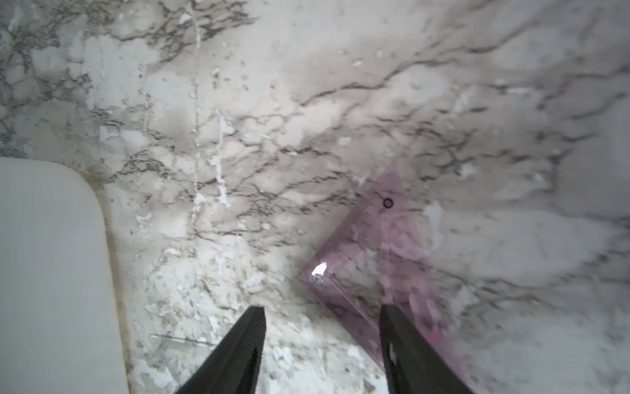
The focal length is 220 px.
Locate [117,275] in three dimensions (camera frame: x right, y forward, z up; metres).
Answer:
(-0.135, 0.149, -0.050)

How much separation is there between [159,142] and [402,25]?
0.137 metres

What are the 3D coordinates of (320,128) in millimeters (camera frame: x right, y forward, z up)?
(2, 101, 29)

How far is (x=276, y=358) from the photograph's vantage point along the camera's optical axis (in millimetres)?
117

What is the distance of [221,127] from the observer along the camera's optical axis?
0.381 ft

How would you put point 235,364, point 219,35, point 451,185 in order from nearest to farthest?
point 235,364
point 451,185
point 219,35

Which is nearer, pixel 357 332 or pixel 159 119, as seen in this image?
pixel 357 332

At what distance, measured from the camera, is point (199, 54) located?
0.383 feet

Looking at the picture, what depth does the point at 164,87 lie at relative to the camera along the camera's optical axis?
12.5 centimetres

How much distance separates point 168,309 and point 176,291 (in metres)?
0.014

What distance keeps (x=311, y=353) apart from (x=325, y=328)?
16mm

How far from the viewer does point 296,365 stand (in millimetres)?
114

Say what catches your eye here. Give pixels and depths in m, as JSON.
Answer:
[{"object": "purple set square", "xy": [392, 238], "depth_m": 0.095}]

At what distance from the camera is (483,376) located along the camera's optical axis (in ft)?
0.292

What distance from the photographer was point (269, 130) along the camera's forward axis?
0.108 metres

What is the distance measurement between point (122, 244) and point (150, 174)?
5.2 cm

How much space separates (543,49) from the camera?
0.076m

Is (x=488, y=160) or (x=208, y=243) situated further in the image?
(x=208, y=243)
